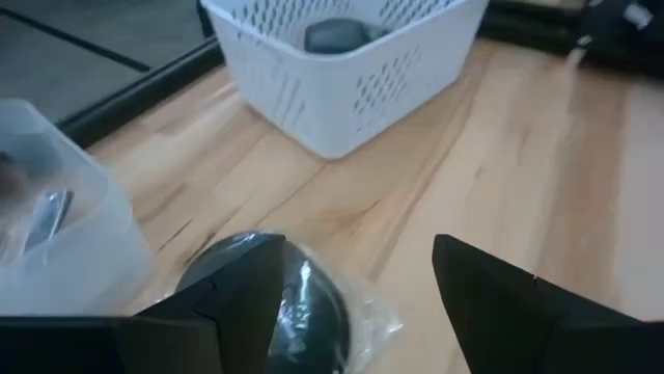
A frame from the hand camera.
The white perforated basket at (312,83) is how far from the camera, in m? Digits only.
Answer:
0.198
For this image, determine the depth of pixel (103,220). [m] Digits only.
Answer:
0.173
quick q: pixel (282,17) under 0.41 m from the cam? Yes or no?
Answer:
yes
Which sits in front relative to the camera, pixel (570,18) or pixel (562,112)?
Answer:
pixel (562,112)
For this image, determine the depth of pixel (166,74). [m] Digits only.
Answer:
0.317
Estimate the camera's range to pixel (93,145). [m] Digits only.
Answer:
0.269
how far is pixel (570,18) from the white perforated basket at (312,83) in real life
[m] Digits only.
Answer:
0.321
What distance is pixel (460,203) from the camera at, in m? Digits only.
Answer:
0.223
